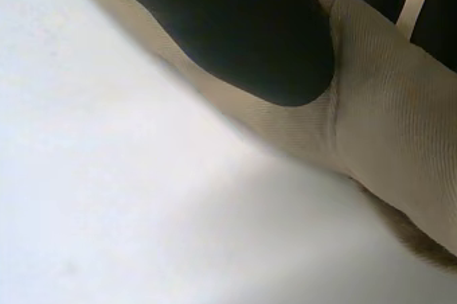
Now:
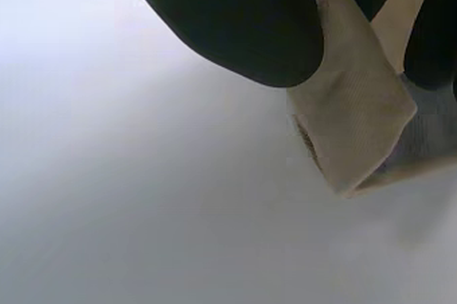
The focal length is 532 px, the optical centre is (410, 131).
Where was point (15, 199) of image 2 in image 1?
out of view
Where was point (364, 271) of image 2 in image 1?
out of view
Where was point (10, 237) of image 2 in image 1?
out of view
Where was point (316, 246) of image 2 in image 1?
out of view
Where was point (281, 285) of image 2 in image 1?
out of view
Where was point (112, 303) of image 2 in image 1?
out of view
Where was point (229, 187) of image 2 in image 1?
out of view
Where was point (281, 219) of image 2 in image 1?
out of view
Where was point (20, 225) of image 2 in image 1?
out of view
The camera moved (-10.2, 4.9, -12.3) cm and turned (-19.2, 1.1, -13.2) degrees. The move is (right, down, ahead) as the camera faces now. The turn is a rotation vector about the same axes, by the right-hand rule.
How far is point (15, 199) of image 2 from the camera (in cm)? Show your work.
In image 1: out of view, so can't triangulate
Estimated depth: about 26.6 cm
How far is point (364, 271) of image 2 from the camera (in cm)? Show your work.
In image 1: out of view, so can't triangulate
Estimated depth: about 27.5 cm
